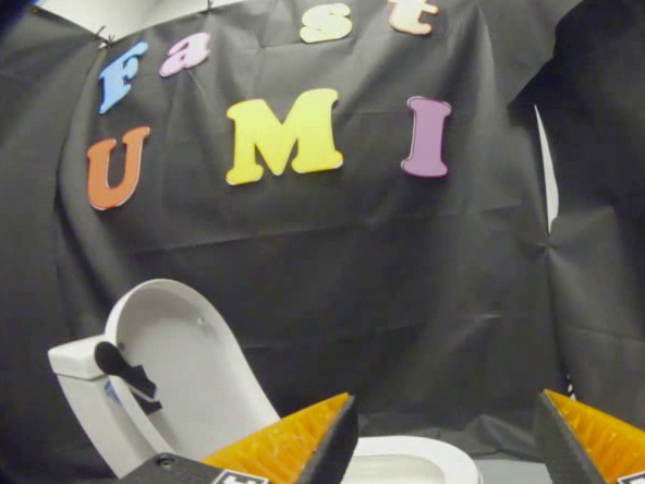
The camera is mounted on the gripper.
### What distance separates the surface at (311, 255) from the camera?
116 cm

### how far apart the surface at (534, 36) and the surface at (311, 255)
105 cm

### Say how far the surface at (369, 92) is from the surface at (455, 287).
84 cm

